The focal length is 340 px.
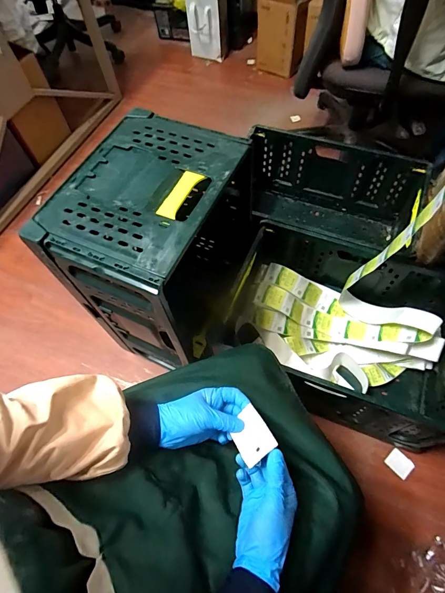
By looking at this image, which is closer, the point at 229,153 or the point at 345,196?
the point at 229,153

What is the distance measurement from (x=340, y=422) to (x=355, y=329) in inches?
10.83

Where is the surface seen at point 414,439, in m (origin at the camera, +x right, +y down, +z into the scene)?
(0.466, 0.347, 0.816)

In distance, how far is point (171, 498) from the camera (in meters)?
0.42

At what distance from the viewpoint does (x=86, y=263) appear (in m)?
0.58

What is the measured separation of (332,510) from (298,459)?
76mm

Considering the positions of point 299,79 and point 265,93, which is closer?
point 299,79

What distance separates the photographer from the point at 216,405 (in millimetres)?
486

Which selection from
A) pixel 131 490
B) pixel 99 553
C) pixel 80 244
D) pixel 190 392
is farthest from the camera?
pixel 80 244

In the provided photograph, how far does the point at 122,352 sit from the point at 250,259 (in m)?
0.53

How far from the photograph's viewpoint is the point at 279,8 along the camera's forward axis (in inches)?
57.21

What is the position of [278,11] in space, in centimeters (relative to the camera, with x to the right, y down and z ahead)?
(24.4, -124.2, 146.3)

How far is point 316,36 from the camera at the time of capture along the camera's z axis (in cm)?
102.3

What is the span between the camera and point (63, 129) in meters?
1.53

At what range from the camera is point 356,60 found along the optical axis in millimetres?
997

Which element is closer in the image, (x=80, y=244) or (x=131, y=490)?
(x=131, y=490)

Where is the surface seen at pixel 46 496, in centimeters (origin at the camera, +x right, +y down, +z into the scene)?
(-19.6, 22.3, 37.4)

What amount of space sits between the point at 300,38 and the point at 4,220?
5.057 ft

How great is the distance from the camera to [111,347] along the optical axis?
111.4 centimetres

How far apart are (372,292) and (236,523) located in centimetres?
77.8

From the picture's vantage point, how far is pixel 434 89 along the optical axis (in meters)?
0.96

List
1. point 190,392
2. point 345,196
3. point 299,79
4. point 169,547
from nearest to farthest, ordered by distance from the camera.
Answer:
point 169,547 → point 190,392 → point 299,79 → point 345,196

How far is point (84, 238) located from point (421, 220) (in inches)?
25.86
